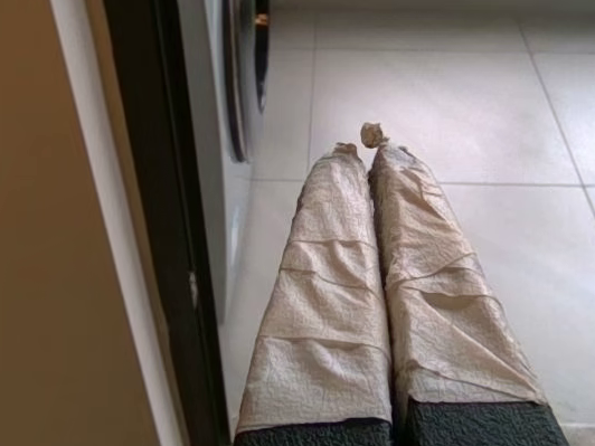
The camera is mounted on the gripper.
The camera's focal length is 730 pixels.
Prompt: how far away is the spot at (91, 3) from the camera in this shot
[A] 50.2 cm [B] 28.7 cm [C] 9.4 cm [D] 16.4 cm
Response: [A] 50.2 cm

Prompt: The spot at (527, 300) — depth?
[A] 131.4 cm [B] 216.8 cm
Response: [A] 131.4 cm

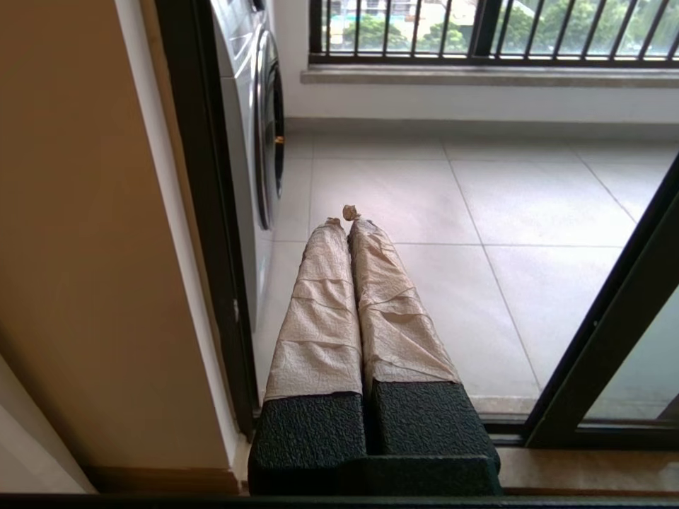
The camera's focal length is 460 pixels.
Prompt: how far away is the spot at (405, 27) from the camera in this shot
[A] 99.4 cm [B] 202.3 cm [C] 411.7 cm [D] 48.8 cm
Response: [B] 202.3 cm

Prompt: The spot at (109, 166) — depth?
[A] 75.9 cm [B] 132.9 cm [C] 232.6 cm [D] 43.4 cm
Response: [D] 43.4 cm

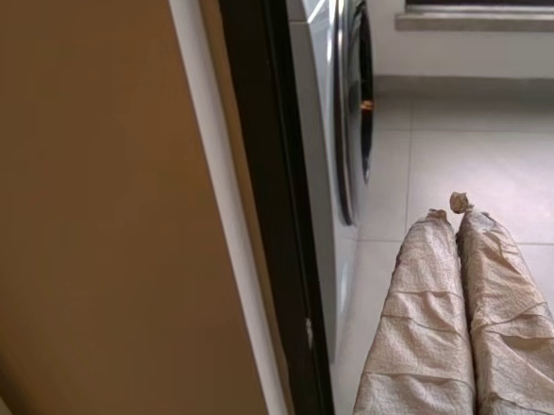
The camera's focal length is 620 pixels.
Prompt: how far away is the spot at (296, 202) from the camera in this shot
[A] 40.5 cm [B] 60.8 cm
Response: [B] 60.8 cm

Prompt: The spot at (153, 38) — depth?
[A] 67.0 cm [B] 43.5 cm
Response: [B] 43.5 cm

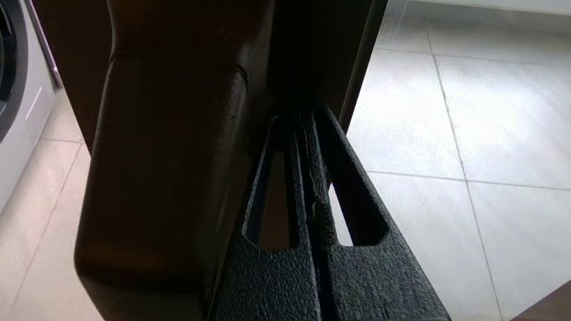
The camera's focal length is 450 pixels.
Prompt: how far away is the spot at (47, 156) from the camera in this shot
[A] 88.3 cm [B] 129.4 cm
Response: [B] 129.4 cm

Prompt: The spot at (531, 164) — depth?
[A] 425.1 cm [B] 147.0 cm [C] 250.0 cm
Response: [B] 147.0 cm

